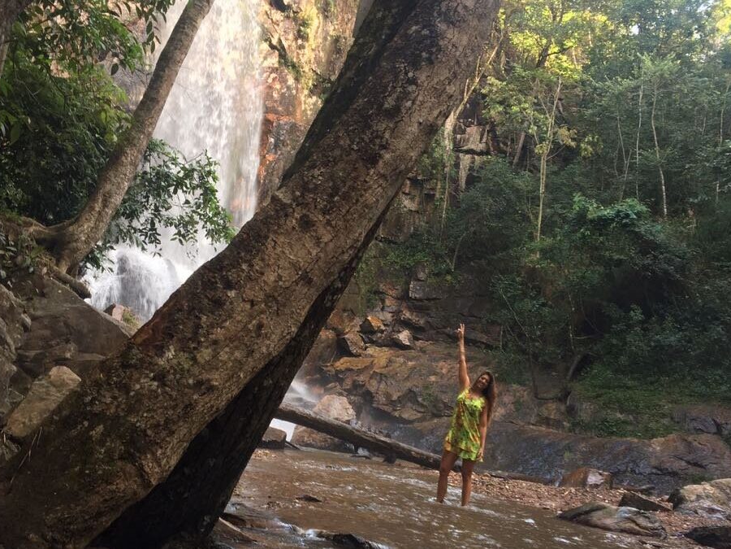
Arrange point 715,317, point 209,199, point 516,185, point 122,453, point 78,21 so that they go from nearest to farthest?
1. point 122,453
2. point 78,21
3. point 209,199
4. point 715,317
5. point 516,185

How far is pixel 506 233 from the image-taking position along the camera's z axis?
2192 cm

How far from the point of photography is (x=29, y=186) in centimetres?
886

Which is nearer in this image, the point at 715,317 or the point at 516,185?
the point at 715,317

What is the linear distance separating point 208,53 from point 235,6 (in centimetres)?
249

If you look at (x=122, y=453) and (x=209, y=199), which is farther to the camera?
(x=209, y=199)

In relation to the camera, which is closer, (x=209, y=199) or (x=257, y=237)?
(x=257, y=237)

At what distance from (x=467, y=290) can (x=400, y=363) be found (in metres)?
4.95

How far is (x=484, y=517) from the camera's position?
7045mm

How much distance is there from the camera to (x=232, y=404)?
307cm

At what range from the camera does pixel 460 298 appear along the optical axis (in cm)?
2198

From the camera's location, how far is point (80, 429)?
245 centimetres

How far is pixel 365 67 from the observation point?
328cm

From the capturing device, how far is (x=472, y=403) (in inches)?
242

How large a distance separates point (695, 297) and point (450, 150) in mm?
11638

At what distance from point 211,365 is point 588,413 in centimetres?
1427

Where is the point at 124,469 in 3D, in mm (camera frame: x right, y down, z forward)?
(-963, 780, 2396)

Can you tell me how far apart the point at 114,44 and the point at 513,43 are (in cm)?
2067

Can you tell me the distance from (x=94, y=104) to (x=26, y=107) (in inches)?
40.7

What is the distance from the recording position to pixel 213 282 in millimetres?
2594

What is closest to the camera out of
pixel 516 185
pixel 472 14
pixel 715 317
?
pixel 472 14

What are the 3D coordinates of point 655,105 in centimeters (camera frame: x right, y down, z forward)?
(1004, -586, 2104)

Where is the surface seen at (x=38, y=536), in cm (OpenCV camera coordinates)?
(-130, 104, 237)
